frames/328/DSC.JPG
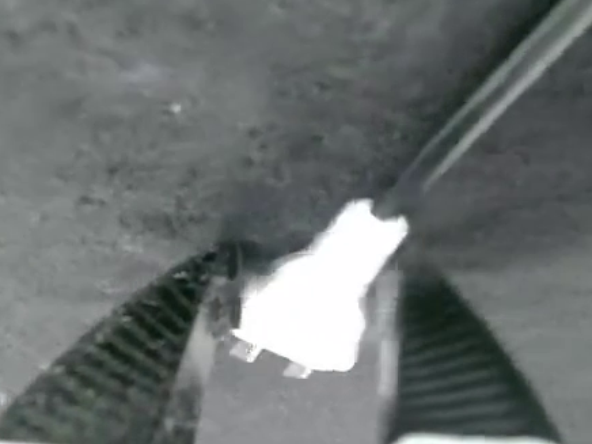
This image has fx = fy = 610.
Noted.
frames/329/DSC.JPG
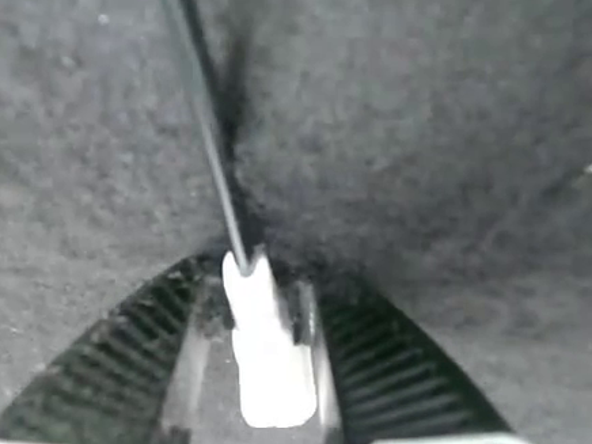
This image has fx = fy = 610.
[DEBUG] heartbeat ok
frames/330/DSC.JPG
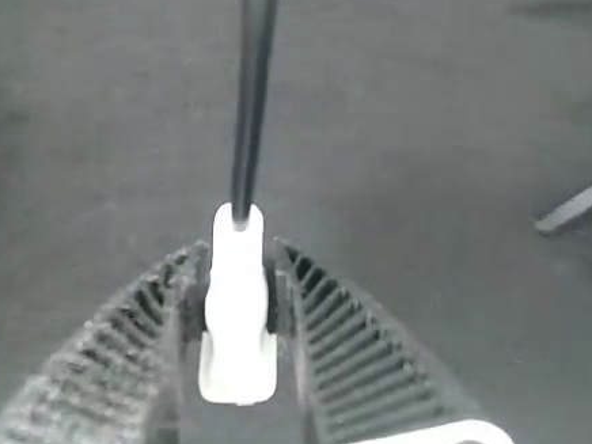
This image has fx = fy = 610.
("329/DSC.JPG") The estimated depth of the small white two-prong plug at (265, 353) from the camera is 13 cm.
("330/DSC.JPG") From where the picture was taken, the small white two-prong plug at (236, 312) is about 12 cm away.
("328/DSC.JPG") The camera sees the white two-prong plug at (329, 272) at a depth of 12 cm.
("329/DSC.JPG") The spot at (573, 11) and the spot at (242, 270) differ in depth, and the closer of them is the spot at (573, 11).
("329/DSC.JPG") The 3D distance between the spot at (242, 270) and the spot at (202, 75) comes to 4 cm.
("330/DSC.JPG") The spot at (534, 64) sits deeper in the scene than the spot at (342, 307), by 8 cm.
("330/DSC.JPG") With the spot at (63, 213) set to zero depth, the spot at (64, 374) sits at -9 cm.
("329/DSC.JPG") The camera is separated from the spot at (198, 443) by 20 cm.
